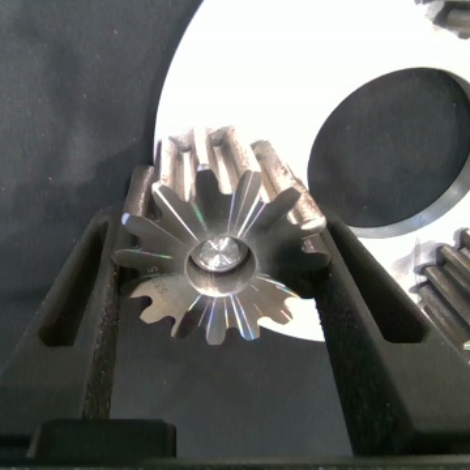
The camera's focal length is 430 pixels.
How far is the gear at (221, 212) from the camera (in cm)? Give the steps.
Actual size ≈ 5.7 cm
Edge pixels: (211, 342), (229, 127)
Apparent size = sqrt((229 - 211)^2 + (342 - 127)^2) = 216 px
Depth = focal length * actual size / apparent size = 430 * 5.7 / 216 = 11.3 cm
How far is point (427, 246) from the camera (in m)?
0.13
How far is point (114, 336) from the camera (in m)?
0.10
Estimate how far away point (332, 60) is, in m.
0.11
